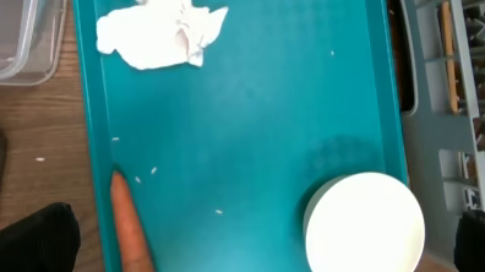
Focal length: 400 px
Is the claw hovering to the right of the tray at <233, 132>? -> yes
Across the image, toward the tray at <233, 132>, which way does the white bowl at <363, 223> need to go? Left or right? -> left
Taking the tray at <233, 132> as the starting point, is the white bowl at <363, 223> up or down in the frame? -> down
